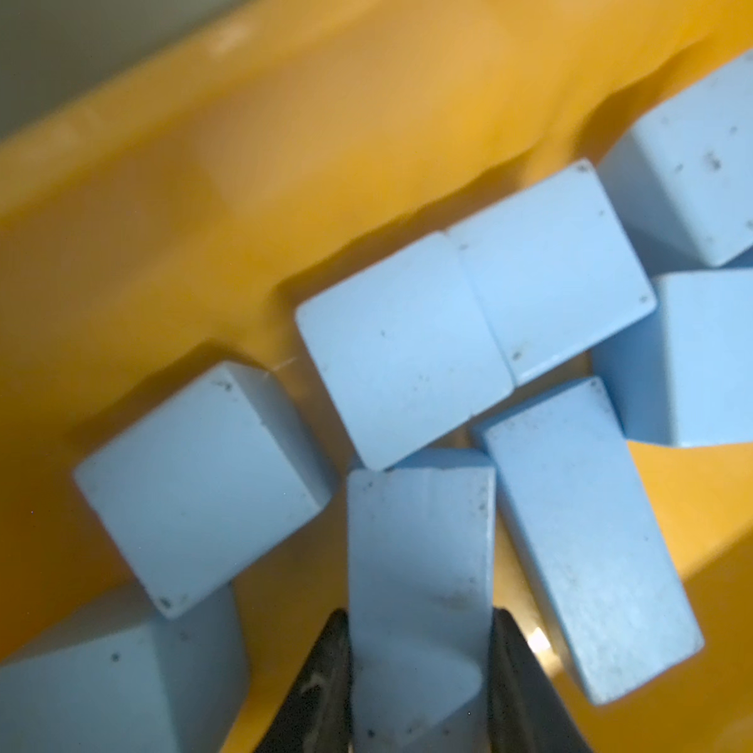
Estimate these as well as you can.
side offset from the gripper to the yellow tray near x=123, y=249: left by 38 mm
end effector aim correction toward the cube near x=215, y=477: left by 33 mm and up by 44 mm
vertical error from the tool axis to the yellow tray, wrist view: up by 77 mm
